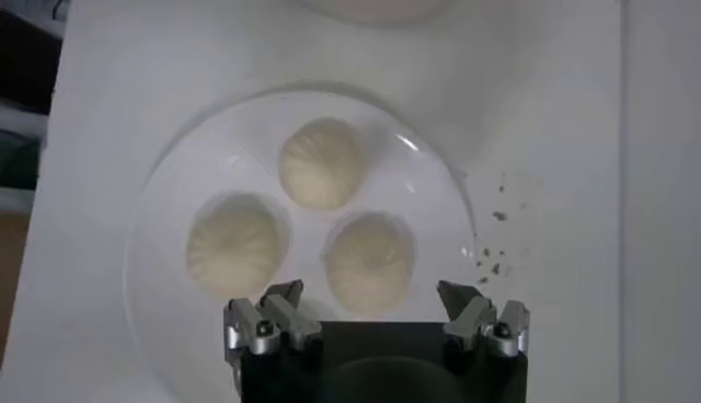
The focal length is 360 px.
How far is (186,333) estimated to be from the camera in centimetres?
31.9

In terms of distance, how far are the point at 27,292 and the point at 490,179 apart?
1.458 feet

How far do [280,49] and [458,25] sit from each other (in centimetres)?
19.5

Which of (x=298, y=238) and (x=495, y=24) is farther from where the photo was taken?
(x=495, y=24)

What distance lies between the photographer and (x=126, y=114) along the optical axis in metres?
0.339

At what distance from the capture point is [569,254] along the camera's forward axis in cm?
39.2

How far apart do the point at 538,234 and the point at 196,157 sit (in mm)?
352

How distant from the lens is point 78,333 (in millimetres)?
314

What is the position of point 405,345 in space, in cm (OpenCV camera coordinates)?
(2.1, 5.8, 15.0)

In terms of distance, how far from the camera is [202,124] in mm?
348

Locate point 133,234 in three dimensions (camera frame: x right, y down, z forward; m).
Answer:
(-0.190, 0.025, 0.309)

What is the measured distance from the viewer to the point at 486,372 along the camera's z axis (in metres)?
0.135

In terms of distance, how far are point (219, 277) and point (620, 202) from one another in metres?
0.432

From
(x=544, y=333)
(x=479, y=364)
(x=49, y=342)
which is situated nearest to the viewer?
(x=479, y=364)

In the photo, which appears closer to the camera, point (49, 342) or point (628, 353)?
point (49, 342)

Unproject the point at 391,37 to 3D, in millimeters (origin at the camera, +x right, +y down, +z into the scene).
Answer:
(39, -178, 384)

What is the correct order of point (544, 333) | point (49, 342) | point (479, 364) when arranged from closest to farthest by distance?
point (479, 364)
point (49, 342)
point (544, 333)

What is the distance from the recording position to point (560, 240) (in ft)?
1.284

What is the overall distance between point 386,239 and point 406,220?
0.092ft

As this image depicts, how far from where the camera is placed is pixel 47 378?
0.307 metres

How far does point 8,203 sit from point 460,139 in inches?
39.36

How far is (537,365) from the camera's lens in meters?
0.374
